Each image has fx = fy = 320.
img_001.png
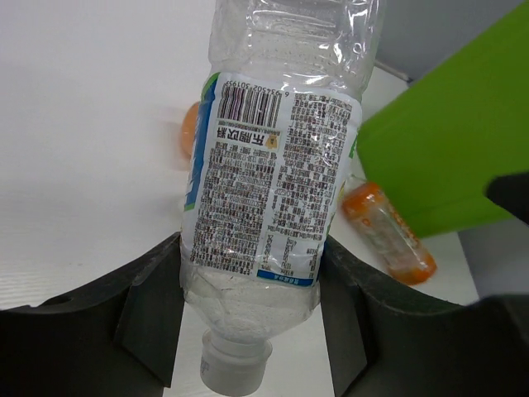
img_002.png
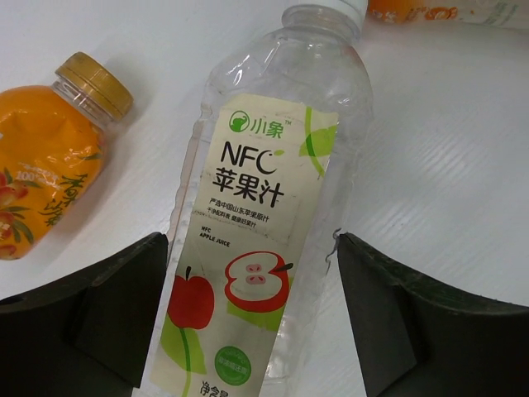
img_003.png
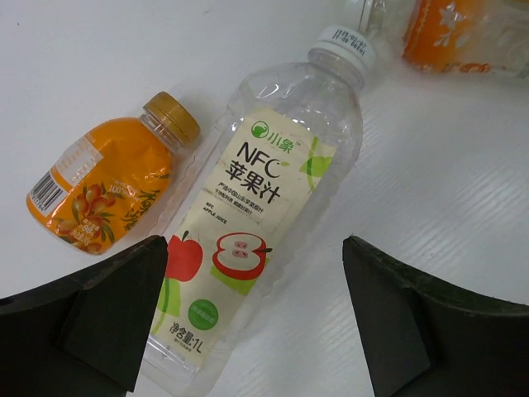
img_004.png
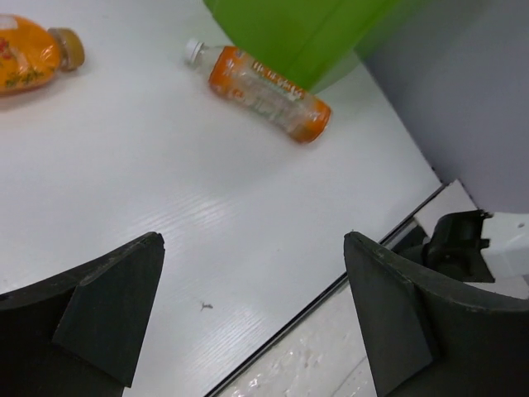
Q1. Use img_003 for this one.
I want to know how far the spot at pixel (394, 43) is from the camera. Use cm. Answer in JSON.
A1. {"value_cm": 22.5}

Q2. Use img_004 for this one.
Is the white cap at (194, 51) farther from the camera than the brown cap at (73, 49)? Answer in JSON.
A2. {"value": true}

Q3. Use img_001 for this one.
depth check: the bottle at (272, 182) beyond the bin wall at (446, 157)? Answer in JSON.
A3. {"value": false}

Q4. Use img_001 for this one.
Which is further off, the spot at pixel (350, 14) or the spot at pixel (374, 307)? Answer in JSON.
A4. {"value": "spot at pixel (350, 14)"}

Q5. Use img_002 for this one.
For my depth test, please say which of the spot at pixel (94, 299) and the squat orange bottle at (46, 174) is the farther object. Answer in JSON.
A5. {"value": "squat orange bottle at (46, 174)"}

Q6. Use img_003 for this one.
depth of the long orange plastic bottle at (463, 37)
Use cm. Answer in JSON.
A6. {"value_cm": 18.1}

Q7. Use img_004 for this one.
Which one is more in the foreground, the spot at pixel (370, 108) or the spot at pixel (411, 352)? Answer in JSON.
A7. {"value": "spot at pixel (411, 352)"}

